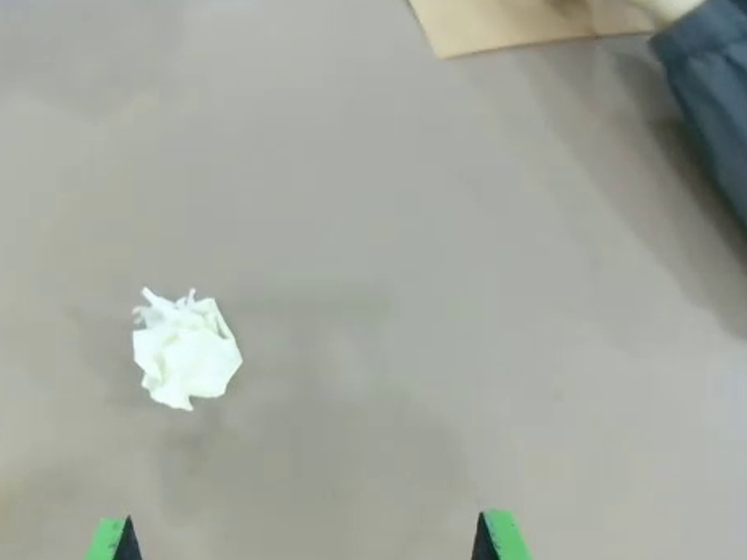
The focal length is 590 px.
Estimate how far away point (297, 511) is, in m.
0.318
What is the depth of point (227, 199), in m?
0.322
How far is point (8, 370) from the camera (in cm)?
31.4
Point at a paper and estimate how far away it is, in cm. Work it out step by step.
Position in the image: (187, 352)
Endpoints: (134, 349), (238, 349)
Apparent size = 238 - 134 = 104 px
Real size: about 5.7 cm
Distance from the camera = focal length * real size / apparent size = 590 * 5.7 / 104 = 32.3 cm
